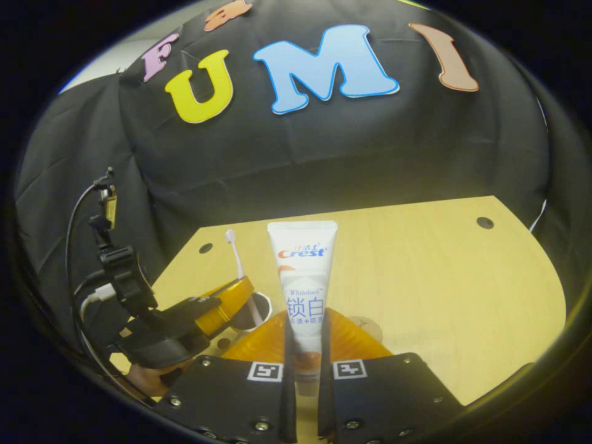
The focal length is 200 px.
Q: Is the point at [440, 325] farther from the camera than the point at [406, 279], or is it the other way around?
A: the point at [406, 279]
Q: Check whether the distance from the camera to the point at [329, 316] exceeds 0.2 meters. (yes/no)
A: no
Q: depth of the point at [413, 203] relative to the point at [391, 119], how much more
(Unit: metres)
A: approx. 0.116 meters
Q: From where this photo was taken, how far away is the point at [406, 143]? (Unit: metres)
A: approx. 0.426 meters
